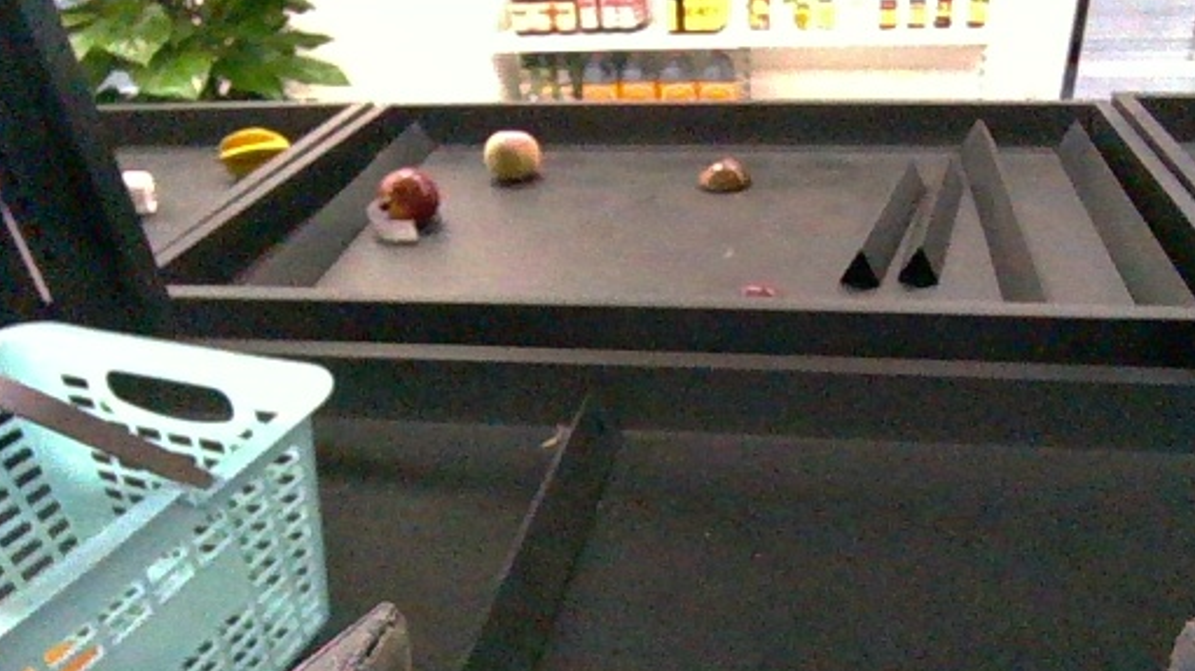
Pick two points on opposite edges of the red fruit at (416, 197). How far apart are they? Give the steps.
True size ≈ 7.7 cm
Edge pixels: (380, 197), (438, 197)
Size in pixels = 438 − 380 = 58 px
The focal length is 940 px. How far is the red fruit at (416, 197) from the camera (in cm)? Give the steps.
Depth = focal length × true size / size in pixels = 940 × 7.7 / 58 = 124.8 cm
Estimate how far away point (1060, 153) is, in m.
1.445
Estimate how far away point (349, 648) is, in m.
0.088
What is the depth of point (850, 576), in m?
0.686
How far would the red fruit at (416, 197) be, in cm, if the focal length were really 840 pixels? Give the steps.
Depth = focal length × true size / size in pixels = 840 × 7.7 / 58 = 111.5 cm
